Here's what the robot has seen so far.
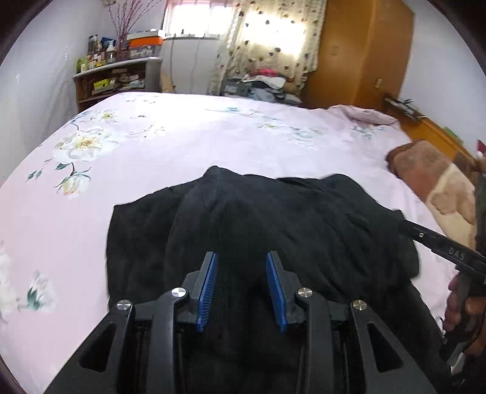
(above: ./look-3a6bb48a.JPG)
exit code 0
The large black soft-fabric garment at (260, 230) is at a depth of 17.2 centimetres.
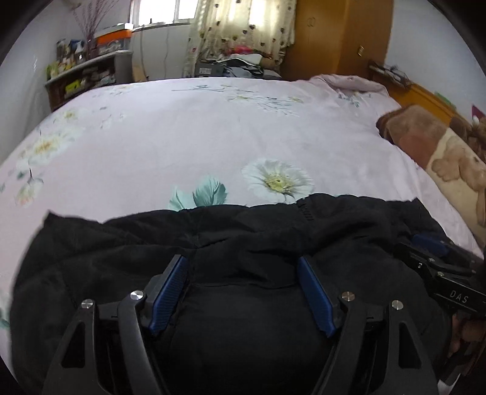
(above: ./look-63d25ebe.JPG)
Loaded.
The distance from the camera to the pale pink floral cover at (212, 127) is 35.6 centimetres.
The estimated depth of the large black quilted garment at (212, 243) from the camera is 13.9 centimetres.
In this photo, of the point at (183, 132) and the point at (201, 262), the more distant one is the point at (183, 132).
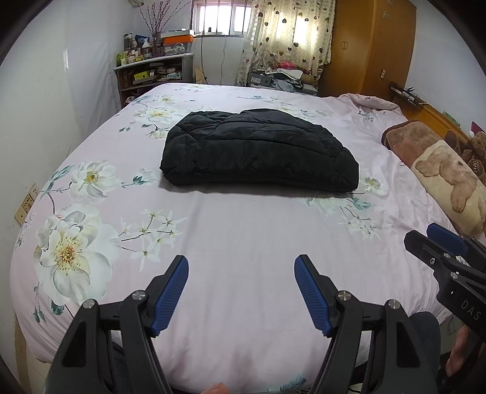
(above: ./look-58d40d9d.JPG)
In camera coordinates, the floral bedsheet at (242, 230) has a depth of 34.1 centimetres.
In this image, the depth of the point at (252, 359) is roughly 19.7 centimetres.
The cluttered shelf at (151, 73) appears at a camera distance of 129.0 centimetres.
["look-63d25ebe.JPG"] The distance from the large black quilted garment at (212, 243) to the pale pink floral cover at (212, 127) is 29.2 centimetres.
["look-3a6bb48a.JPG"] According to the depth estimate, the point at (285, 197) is 22.5 centimetres from the camera.
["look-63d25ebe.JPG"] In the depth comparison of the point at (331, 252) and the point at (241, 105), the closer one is the point at (331, 252).
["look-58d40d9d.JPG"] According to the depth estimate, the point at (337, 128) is 74.7 centimetres from the camera.
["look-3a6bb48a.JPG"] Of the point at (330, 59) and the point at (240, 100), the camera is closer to the point at (240, 100).
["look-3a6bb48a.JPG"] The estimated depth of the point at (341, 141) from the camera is 68.7 centimetres.
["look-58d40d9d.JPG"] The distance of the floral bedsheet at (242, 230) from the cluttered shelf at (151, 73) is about 184.3 centimetres.
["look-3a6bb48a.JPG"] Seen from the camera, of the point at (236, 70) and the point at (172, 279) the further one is the point at (236, 70).
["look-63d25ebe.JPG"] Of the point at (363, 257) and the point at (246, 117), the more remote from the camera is the point at (246, 117).
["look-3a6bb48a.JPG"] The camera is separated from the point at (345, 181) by 28.2 centimetres.
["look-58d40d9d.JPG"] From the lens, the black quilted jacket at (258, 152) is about 37.7 centimetres away.
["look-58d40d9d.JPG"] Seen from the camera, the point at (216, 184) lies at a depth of 41.3 centimetres.
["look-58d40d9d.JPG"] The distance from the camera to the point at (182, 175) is 37.3 centimetres.
